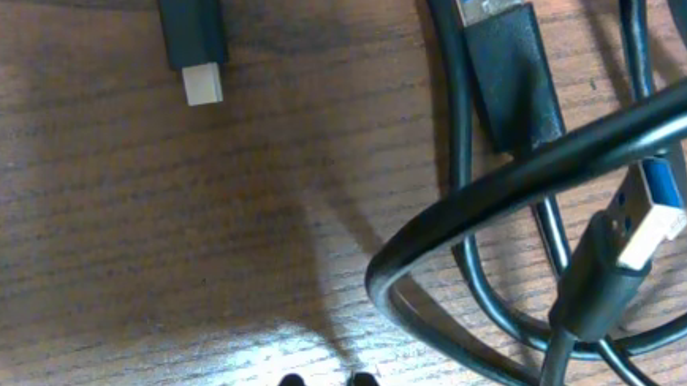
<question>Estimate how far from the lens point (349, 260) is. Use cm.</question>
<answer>about 11.2cm</answer>
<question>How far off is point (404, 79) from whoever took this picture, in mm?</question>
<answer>about 111mm</answer>
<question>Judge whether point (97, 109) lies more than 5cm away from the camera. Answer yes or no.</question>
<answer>yes</answer>
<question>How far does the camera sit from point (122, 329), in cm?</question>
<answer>about 10.4cm</answer>
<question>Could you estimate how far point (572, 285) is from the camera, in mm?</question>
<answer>about 86mm</answer>
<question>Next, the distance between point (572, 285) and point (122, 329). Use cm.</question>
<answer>about 8.7cm</answer>
